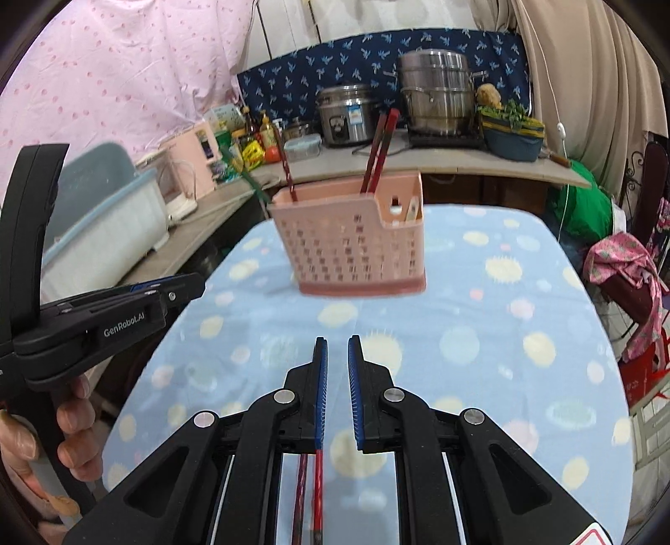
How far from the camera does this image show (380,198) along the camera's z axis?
32.2cm

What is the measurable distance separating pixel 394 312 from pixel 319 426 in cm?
26.5

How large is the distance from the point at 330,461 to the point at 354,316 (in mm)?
182

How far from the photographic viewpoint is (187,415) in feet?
0.847

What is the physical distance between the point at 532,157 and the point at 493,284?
25.65 inches

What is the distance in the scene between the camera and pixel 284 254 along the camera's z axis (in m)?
0.488

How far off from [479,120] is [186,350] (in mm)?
1054

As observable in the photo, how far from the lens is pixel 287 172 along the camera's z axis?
329 mm

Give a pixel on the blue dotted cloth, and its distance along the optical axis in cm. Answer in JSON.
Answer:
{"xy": [482, 336], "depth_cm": 26.3}

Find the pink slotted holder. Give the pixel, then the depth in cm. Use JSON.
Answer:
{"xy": [356, 247], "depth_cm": 31.0}

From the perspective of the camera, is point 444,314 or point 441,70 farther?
point 441,70

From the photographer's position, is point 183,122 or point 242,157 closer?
point 183,122

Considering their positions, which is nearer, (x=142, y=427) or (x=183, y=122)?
(x=142, y=427)

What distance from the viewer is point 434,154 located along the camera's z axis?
723 mm

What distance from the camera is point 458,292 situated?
32.2 cm

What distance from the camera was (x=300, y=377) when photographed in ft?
0.302

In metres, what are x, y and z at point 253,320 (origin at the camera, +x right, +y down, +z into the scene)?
(-0.123, 0.058, 0.368)

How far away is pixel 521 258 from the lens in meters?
0.341

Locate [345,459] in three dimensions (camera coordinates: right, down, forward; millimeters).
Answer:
(8, 165, 201)
